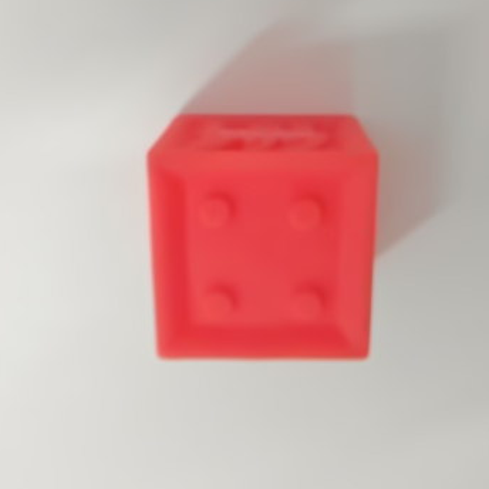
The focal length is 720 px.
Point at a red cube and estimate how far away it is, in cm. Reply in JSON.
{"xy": [263, 199], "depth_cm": 16.9}
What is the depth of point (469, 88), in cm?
20.9
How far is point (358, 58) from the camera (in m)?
0.206
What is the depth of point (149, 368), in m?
0.237
